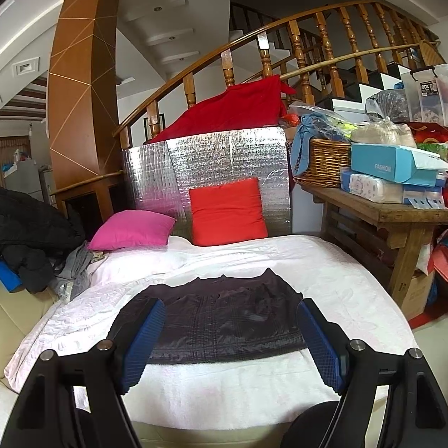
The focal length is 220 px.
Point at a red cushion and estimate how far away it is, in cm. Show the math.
Position in the image: (228, 212)
Edge pixels: (192, 218), (261, 207)
Size in pixels = sqrt((261 - 192)**2 + (218 - 207)**2) = 70 px
True size ~ 38.0 cm
Depth = focal length * true size / size in pixels = 220 * 38.0 / 70 = 119.4 cm
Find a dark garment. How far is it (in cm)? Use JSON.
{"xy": [221, 319], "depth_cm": 45.9}
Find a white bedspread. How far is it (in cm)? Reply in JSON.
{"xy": [350, 274], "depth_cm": 65.2}
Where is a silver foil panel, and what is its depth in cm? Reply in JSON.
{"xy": [207, 160], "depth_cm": 118.4}
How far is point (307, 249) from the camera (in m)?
0.865
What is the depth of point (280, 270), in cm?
74.0
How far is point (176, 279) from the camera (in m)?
0.785
